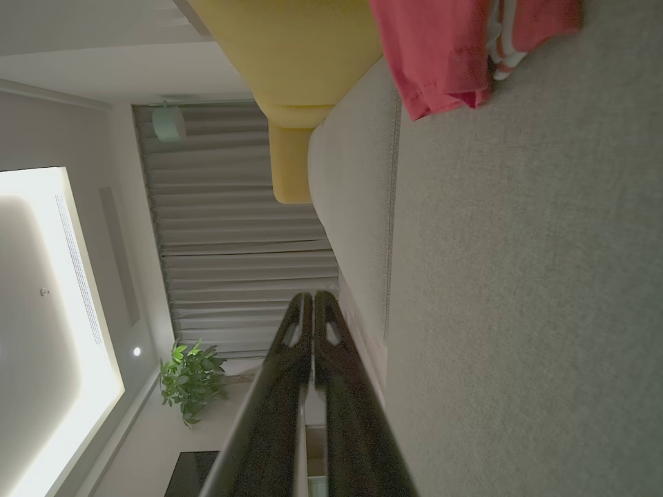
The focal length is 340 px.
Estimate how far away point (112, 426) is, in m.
3.272
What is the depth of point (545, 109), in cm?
14.6
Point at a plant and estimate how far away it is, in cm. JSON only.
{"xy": [190, 373], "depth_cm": 337.7}
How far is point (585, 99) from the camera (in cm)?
12.6
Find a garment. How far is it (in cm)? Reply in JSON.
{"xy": [415, 35], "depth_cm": 20.0}
